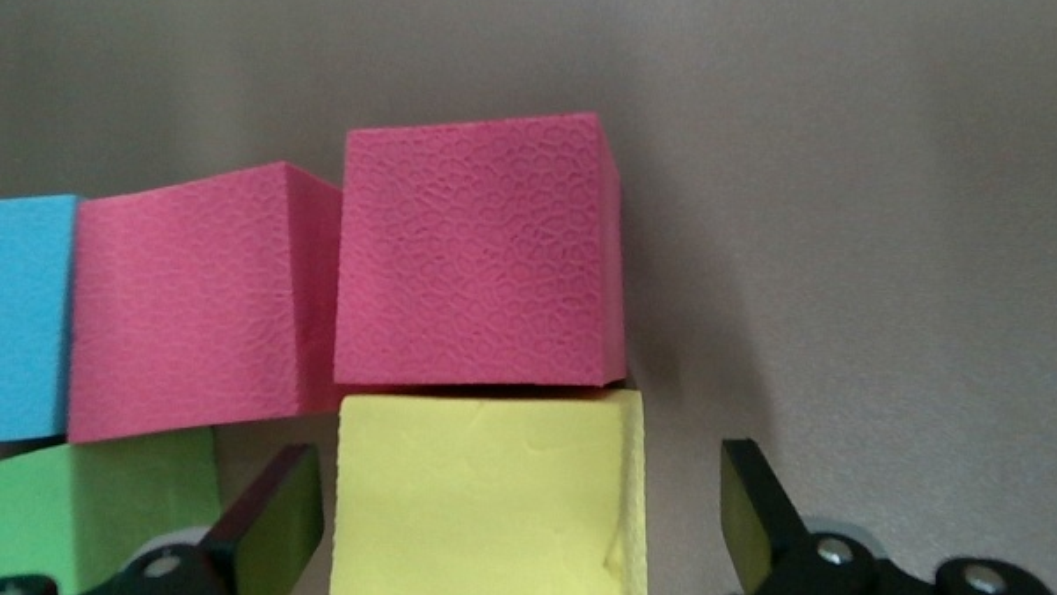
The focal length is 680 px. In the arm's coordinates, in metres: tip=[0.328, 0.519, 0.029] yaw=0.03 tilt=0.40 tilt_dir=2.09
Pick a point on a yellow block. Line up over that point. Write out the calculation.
Yellow block: pixel (489, 502)
Where the gripper would land: (522, 453)
Error right in the picture ≈ 0.001 m
Error up in the picture ≈ -0.006 m
Picture right, in the arm's axes = (cos(yaw), sin(yaw)) = (cos(0.03), sin(0.03)) = (1.000, 0.030)
Picture up, in the arm's axes = (-sin(yaw), cos(yaw)) = (-0.030, 1.000)
Move = error right × picture right + error up × picture up = 0.001 × (1.000, 0.030) + (-0.006) × (-0.030, 1.000) = (0.001, -0.006) m
Target = tip + move = (0.328, 0.519) + (0.001, -0.006) = (0.329, 0.513) m
Length of the move = √(0.001² + (-0.006)²) = 0.006 m
Lined up before the move (within 0.02 m)? 0.006 < 0.02, so yes
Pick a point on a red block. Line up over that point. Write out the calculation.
Red block: pixel (479, 254)
Where the gripper would land: (522, 453)
Error right in the picture ≈ -0.003 m
Error up in the picture ≈ 0.045 m
Picture right, in the arm's axes = (cos(yaw), sin(yaw)) = (cos(0.03), sin(0.03)) = (1.000, 0.030)
Picture up, in the arm's axes = (-sin(yaw), cos(yaw)) = (-0.030, 1.000)
Move = error right × picture right + error up × picture up = -0.003 × (1.000, 0.030) + 0.045 × (-0.030, 1.000) = (-0.004, 0.045) m
Target = tip + move = (0.328, 0.519) + (-0.004, 0.045) = (0.324, 0.564) m
Length of the move = √((-0.004)² + 0.045²) = 0.045 m
Lined up before the move (within 0.02 m)? 0.045 ≥ 0.02, so no
